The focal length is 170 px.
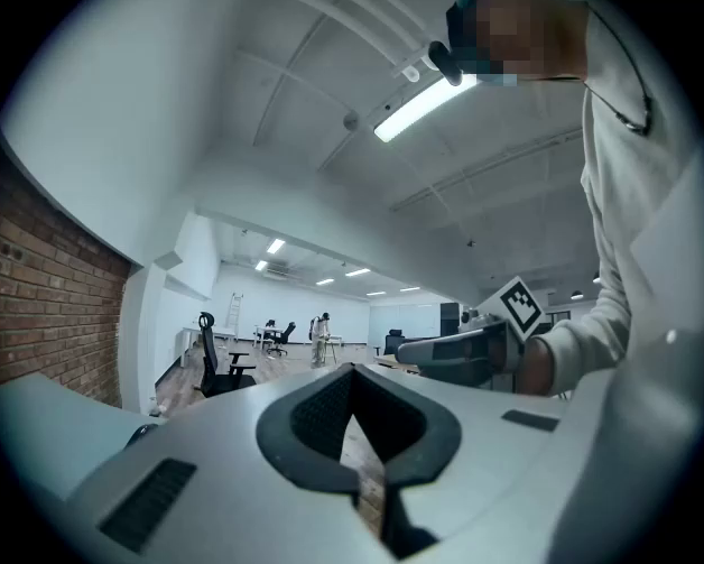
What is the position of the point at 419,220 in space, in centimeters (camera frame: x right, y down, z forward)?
(149.0, -135.7, 346.9)

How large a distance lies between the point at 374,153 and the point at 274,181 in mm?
1424

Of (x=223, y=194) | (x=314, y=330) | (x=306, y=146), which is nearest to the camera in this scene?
(x=223, y=194)

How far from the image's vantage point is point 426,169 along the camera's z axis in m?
2.17

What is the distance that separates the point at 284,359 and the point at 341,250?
387.8 cm

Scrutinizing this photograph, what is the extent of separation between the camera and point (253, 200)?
1664mm

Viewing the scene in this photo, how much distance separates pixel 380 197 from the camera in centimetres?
294.7

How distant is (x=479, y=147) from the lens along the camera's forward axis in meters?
1.59

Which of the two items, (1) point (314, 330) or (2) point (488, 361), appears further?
(1) point (314, 330)

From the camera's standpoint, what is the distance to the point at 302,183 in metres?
2.07

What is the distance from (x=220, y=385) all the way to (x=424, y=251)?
4320mm

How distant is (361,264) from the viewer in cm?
269.5

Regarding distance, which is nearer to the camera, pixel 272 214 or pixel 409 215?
pixel 272 214

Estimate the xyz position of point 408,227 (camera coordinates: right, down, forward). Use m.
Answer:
(1.232, -1.198, 3.503)

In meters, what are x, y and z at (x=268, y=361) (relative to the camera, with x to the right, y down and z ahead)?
(-2.229, 2.136, 4.036)

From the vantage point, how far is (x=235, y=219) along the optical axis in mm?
1564

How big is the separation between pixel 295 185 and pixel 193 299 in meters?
3.90

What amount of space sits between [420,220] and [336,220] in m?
2.10

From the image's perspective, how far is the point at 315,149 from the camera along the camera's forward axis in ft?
6.44

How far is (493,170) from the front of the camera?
1879mm

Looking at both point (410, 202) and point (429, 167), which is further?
point (410, 202)

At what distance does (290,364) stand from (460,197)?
5356mm

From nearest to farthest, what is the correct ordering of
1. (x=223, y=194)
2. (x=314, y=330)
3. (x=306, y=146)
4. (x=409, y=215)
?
(x=223, y=194)
(x=306, y=146)
(x=409, y=215)
(x=314, y=330)
